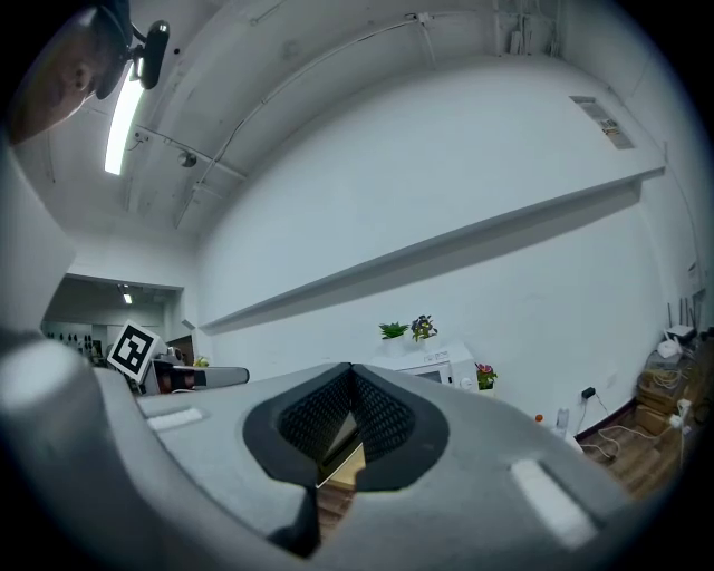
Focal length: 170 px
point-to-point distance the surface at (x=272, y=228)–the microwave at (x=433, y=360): 1.422m
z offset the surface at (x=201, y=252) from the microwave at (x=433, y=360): 1.650m
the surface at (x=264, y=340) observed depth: 1.431m
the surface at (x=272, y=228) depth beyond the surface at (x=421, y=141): 0.484m
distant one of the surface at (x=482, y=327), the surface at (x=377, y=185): the surface at (x=377, y=185)
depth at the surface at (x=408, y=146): 0.824m
